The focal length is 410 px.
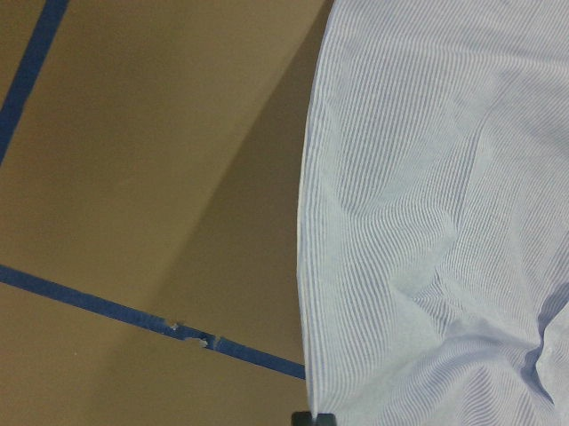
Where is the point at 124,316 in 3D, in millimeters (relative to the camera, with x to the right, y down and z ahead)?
(-98, 62, 254)

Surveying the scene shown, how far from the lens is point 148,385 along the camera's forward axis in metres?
0.268

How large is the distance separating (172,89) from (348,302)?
0.153m

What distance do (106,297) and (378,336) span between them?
0.529ft

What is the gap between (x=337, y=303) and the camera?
0.676 feet

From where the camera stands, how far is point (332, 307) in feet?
0.658

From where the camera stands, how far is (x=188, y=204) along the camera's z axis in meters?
0.250

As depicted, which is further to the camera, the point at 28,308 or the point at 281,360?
the point at 281,360

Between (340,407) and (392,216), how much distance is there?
0.123 metres

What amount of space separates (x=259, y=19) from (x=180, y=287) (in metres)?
0.168

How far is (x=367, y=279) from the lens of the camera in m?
0.227

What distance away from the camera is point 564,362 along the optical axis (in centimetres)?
32.5

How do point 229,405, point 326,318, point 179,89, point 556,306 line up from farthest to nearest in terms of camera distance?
point 556,306
point 229,405
point 179,89
point 326,318

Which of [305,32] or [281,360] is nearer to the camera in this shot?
[305,32]

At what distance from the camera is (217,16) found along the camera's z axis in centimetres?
23.2

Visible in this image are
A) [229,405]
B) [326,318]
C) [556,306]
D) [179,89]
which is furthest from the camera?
[556,306]

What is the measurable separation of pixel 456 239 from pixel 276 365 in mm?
151

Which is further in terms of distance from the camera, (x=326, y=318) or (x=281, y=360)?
(x=281, y=360)

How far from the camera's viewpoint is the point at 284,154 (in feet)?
0.842

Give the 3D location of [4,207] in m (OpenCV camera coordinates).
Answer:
(-0.155, -0.005, 0.228)

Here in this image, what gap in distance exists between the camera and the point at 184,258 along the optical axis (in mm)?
257

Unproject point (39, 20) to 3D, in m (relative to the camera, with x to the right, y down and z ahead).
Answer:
(-0.127, -0.101, 0.213)

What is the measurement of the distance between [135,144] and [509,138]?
0.248 m
